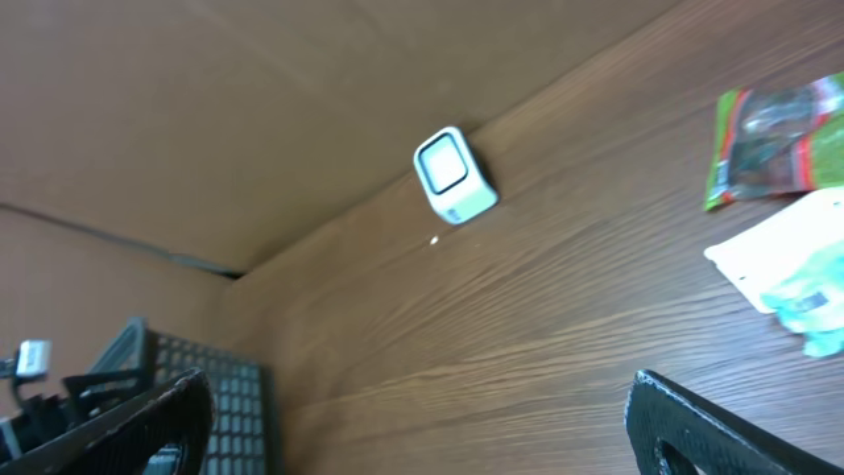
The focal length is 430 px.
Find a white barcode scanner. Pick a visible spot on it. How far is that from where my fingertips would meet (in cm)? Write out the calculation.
Where the fingertips would meet: pixel (417, 392), depth ≈ 9.5 cm
White barcode scanner: pixel (462, 193), depth ≈ 64.1 cm
Ahead = object depth - fingertip depth = 64.1 - 9.5 = 54.6 cm
Right of the fingertips ≈ 6.6 cm
Down from the fingertips ≈ -9.8 cm
Distance = sqrt(ahead^2 + right^2 + down^2) = sqrt(54.6^2 + 6.6^2 + (-9.8)^2) = 55.9 cm
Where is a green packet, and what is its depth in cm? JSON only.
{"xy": [778, 153], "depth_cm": 39.9}
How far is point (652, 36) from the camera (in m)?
0.587
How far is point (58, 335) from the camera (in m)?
0.895
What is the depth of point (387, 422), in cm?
65.8
